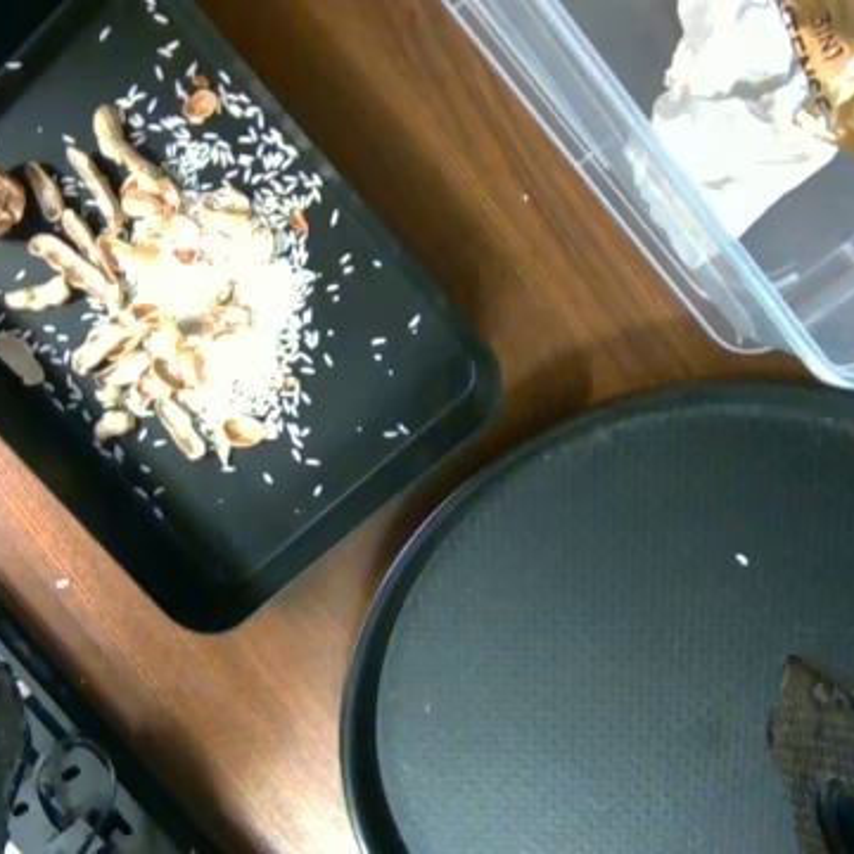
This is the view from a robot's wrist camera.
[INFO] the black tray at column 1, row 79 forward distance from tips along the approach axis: 0.309 m
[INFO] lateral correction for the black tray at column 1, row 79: 0.183 m left
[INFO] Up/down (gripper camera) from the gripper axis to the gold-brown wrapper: up
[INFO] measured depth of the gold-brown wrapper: 0.285 m
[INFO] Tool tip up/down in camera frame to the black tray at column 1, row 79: up
